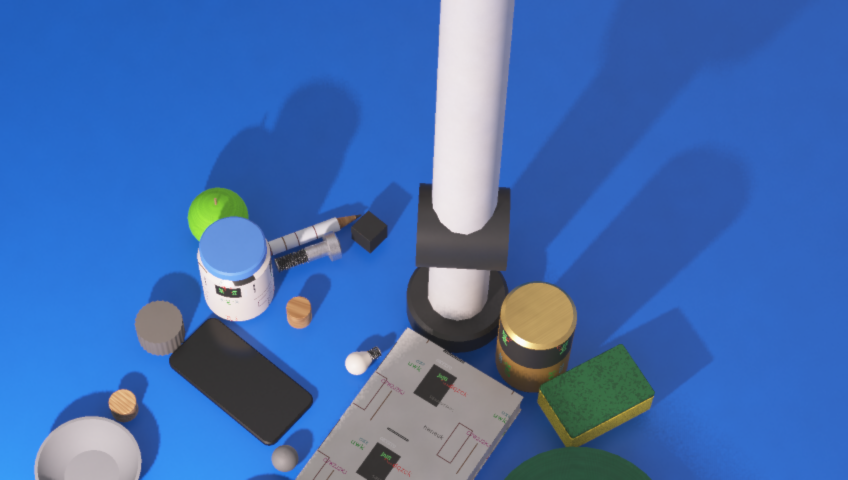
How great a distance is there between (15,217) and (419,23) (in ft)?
1.626

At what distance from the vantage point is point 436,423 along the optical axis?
182.9 cm

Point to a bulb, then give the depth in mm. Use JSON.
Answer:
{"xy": [361, 360], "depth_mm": 1871}

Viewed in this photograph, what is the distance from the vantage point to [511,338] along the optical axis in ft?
5.883

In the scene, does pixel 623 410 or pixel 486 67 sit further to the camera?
pixel 623 410

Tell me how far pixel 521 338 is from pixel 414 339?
0.133 m

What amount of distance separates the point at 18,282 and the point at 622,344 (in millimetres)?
624

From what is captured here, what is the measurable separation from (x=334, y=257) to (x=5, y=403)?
363 millimetres

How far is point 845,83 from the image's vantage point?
2066mm

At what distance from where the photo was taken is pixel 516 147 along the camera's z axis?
2.019 metres

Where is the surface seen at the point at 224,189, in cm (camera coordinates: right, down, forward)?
(-20.6, -5.2, 193.1)

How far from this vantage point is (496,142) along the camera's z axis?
5.423 feet

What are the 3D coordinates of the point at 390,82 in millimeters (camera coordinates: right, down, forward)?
(-37, -174, 2056)

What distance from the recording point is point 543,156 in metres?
2.014

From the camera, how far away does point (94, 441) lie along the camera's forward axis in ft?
6.031

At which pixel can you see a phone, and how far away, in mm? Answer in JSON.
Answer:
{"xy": [241, 381], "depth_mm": 1873}

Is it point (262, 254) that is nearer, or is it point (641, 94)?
point (262, 254)

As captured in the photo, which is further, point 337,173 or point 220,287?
point 337,173

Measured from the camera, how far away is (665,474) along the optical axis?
1.842 metres
